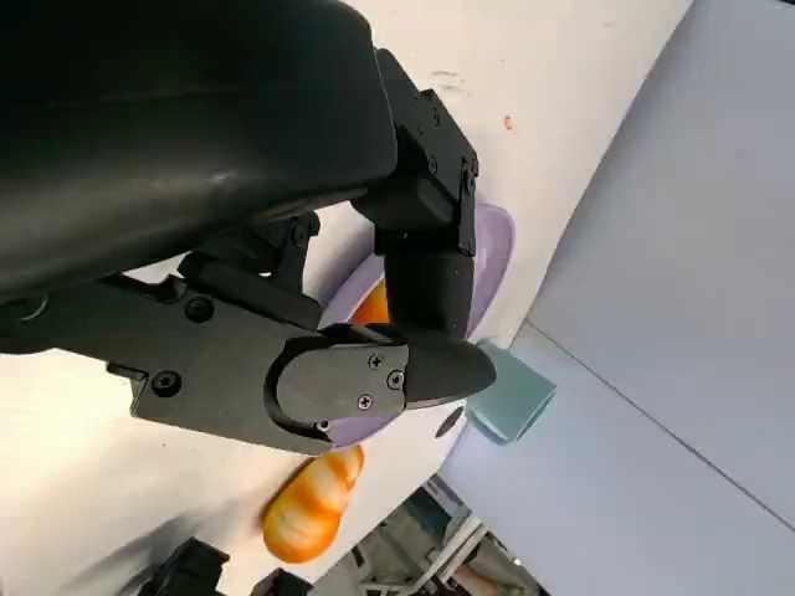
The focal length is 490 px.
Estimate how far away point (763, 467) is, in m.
0.47
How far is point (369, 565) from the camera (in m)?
1.80
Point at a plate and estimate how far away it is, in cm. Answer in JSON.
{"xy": [495, 248], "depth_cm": 36.1}
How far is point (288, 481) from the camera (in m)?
0.38
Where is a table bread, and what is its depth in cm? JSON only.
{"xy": [314, 507], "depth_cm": 35.4}
